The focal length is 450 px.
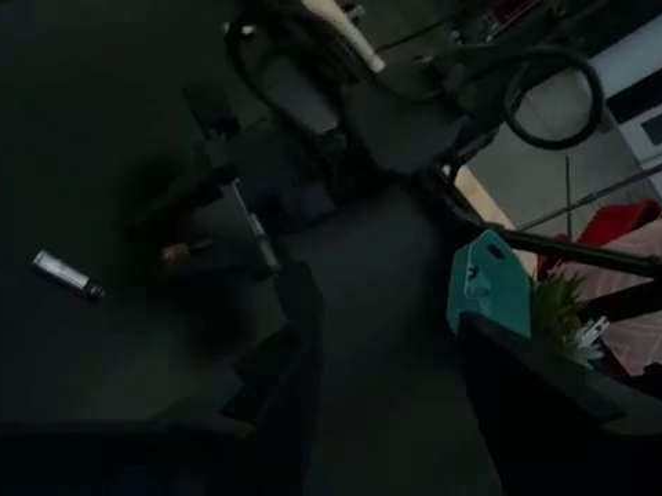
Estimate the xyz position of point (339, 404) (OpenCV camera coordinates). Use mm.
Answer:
(8, 139, 396)

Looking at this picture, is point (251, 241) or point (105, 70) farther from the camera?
point (105, 70)

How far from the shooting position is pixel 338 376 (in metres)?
0.41

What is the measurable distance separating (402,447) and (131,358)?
0.862ft

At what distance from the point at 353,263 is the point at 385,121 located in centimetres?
24.2

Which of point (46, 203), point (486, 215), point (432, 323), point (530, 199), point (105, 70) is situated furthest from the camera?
point (530, 199)

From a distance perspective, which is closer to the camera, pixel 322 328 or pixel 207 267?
pixel 207 267

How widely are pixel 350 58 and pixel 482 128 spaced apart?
13.35 inches

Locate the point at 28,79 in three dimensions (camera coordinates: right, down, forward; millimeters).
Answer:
(-216, -121, 326)

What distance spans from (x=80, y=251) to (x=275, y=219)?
133mm

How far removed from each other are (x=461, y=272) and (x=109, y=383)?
0.41 metres

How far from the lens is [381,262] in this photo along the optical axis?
51.1 centimetres

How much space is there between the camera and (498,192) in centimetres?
286.5

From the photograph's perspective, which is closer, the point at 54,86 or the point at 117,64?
the point at 54,86

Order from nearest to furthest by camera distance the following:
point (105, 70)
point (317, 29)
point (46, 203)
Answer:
point (46, 203) < point (105, 70) < point (317, 29)

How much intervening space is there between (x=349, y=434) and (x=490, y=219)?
1.585 feet

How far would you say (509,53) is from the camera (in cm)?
29.8

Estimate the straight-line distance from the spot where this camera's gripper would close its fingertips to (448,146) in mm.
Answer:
181

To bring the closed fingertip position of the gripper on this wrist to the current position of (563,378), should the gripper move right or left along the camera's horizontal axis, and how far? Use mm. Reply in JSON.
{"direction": "right", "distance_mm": 22}

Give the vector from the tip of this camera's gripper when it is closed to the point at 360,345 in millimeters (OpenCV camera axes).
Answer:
(15, 76, 332)

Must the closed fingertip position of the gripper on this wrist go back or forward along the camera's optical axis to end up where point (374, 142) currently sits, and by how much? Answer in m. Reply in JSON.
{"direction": "forward", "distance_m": 0.144}

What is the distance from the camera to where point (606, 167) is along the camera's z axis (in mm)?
4417

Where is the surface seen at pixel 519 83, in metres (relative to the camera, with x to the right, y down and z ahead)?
(0.136, -0.119, 0.316)

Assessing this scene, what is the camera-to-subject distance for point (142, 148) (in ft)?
1.20

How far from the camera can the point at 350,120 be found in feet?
0.82

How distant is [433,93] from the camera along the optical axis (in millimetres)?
259

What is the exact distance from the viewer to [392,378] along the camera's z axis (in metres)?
0.45
